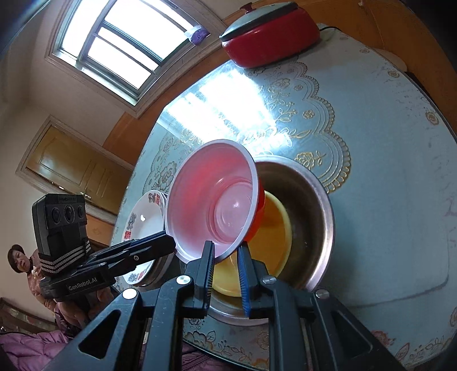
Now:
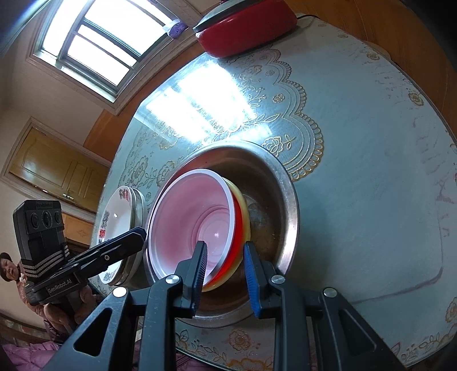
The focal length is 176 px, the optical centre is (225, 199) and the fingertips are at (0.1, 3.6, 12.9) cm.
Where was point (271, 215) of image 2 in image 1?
[303, 224]
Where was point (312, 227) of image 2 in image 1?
[340, 237]
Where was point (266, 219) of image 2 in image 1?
[299, 229]
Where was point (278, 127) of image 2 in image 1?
[310, 143]
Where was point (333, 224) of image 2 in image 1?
[359, 235]
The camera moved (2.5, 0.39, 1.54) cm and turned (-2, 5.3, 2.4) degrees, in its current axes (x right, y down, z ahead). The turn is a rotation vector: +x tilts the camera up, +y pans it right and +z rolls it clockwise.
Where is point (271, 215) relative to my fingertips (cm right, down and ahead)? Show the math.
In image 1: (303, 224)
Lens distortion: too large to triangulate
Depth by eye ≈ 16.7 cm
Right of the camera = (x - centre x) × depth / focal length = (271 - 225) × 16.7 / 176 = 4.4 cm
Down from the camera = (y - centre y) × depth / focal length = (215 - 199) × 16.7 / 176 = 1.5 cm
From the fingertips = (right, down, depth) - fingertips = (4.4, 1.5, 16.7) - (0.1, 3.6, 12.9) = (4.3, -2.1, 3.8) cm
If I closed now, would that point be between the fingertips? no
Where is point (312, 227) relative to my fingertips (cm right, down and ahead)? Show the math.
In image 1: (340, 237)
Lens distortion: too large to triangulate
Depth by eye ≈ 15.0 cm
Right of the camera ≈ 8.2 cm
Down from the camera ≈ 2.6 cm
From the fingertips = (right, down, depth) - fingertips = (8.2, 2.6, 15.0) - (0.1, 3.6, 12.9) = (8.1, -1.0, 2.1) cm
If I closed now, would that point be between the fingertips? no
